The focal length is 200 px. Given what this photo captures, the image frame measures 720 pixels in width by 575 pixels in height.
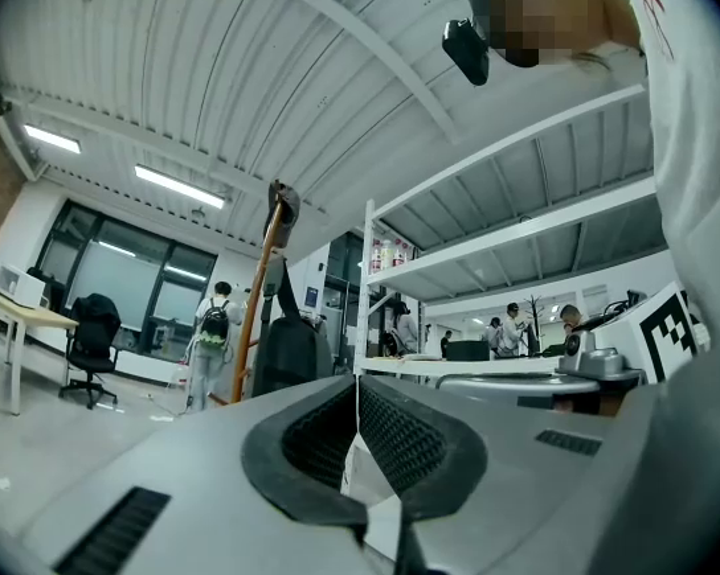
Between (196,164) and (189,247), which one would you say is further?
(189,247)

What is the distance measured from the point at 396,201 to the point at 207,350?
2.576 m

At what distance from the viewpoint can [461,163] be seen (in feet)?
2.660

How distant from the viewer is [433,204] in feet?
3.495

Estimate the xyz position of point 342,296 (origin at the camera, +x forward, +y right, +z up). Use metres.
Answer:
(5.530, -0.496, -0.260)

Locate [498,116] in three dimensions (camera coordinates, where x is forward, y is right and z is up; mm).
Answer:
(1150, 1161, 1405)

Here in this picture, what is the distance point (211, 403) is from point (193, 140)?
3.117 metres

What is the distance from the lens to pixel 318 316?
4.380 m

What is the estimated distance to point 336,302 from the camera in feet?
17.510

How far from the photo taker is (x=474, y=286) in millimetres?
1082

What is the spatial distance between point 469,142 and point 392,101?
77.2cm

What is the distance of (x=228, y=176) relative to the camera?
6.127ft

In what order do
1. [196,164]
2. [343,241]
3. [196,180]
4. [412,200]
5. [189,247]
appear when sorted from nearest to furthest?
[412,200] < [196,164] < [196,180] < [189,247] < [343,241]

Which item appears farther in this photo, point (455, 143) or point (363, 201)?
point (363, 201)

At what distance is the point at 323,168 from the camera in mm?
2022

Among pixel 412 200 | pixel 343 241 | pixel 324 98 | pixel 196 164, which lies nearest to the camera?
pixel 412 200

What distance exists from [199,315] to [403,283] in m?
2.468

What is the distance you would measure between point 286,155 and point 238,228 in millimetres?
2018

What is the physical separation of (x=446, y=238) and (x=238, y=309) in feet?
8.219

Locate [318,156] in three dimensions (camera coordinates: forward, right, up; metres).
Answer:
(1.865, -0.440, 1.394)

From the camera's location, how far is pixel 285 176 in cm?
213.1

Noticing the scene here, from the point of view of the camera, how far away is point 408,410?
0.070 meters

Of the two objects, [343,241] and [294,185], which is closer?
[294,185]
